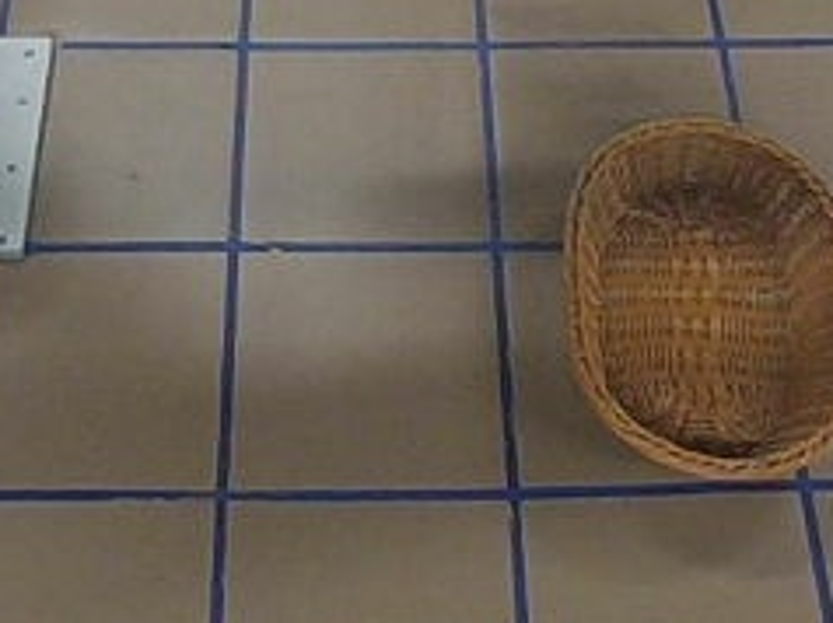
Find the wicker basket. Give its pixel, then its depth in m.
(715, 295), 1.132 m
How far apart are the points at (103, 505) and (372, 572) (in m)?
0.228
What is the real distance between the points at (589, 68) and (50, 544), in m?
0.686
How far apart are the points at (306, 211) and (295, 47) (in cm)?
20.1
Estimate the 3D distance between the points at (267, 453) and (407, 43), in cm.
46.3
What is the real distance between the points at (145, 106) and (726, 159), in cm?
55.3
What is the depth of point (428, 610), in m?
1.016
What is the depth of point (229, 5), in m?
1.331
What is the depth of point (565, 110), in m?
1.258
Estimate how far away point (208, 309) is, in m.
1.149
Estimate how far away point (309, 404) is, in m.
1.105
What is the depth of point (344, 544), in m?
1.043
